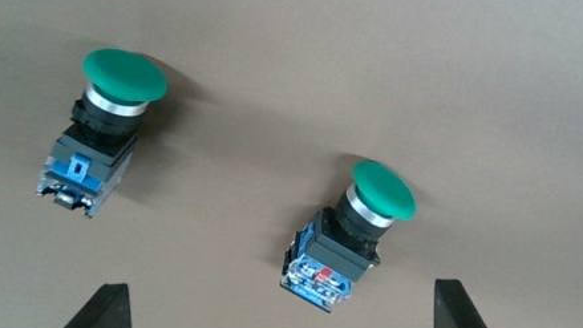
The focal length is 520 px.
Which horizontal direction in the image must a gripper holding the green button at pixel (122, 76) go to deliver it to the green-capped button at pixel (383, 191), right or left?
A. right
B. left
-> A
If this photo were cut into a left photo and a right photo, which one, right or left, would the green button at pixel (122, 76) mostly fit into?
A. right
B. left
-> B
